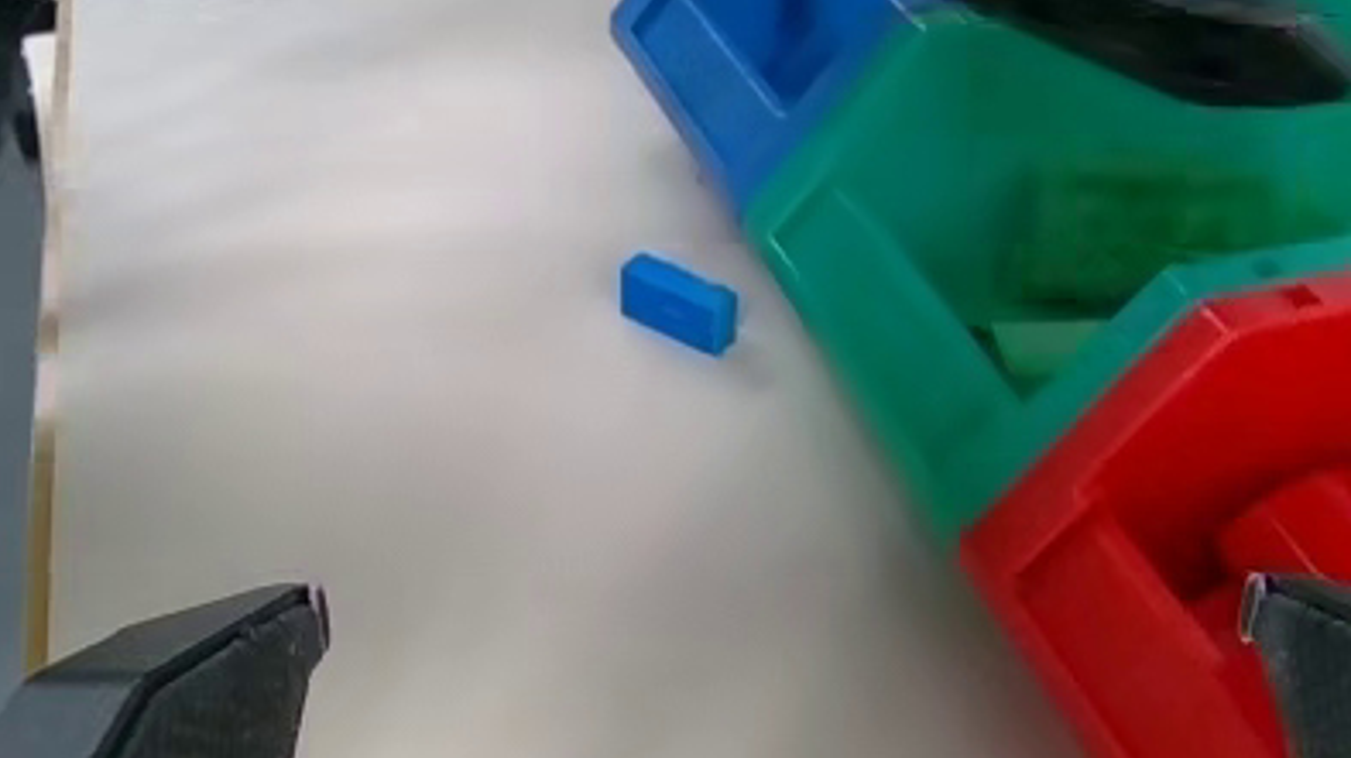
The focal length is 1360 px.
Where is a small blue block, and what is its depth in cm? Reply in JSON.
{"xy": [673, 303], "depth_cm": 34.3}
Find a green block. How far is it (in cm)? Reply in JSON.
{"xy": [996, 190], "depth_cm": 34.4}
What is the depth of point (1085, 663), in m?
0.231
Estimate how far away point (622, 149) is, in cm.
41.9
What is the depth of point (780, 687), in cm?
27.0
